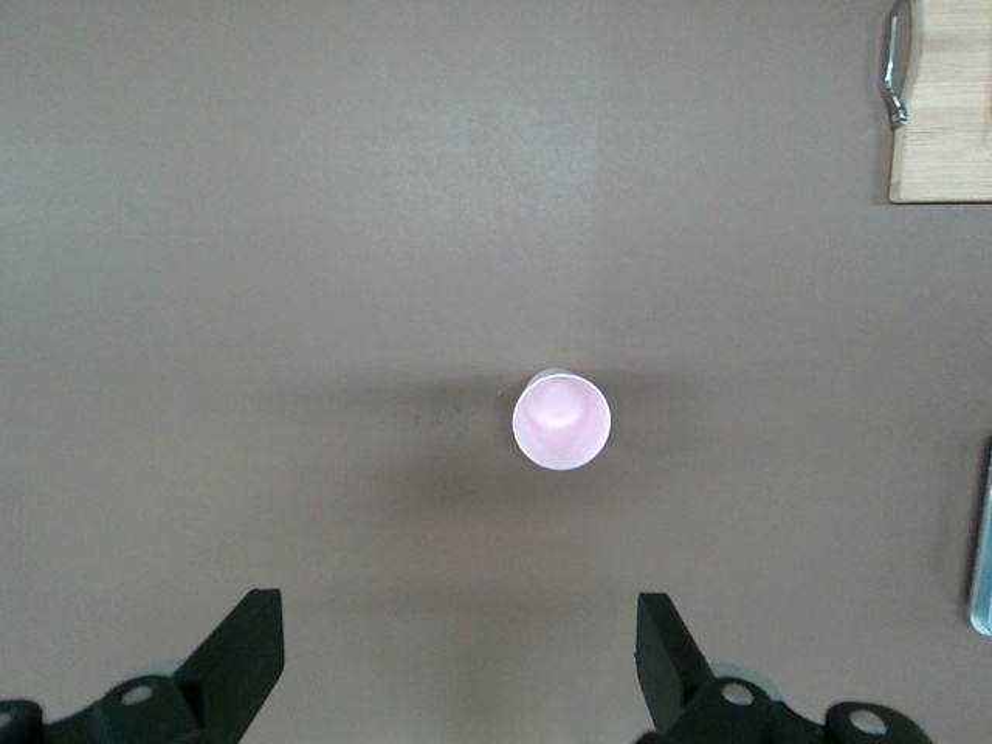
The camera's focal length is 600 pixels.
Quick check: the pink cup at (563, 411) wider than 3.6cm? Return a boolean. True
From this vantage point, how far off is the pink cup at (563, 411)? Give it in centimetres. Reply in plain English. Roughly 53.3cm from the viewpoint.
